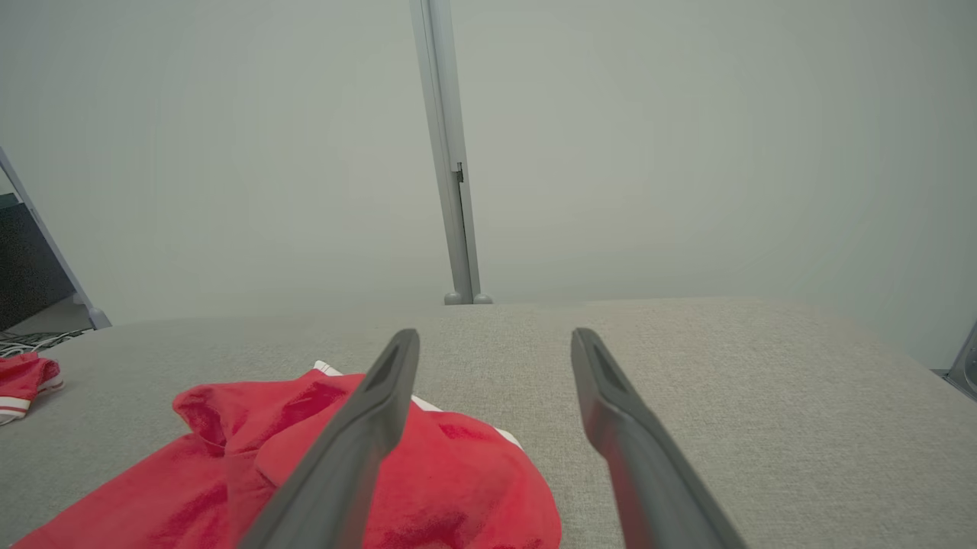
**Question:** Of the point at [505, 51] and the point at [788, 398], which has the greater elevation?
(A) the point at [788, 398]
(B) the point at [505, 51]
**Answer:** B

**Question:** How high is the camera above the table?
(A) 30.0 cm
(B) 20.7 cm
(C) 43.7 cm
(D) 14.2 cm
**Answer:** B

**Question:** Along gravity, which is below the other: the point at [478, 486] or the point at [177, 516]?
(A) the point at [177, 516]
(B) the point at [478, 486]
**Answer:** A

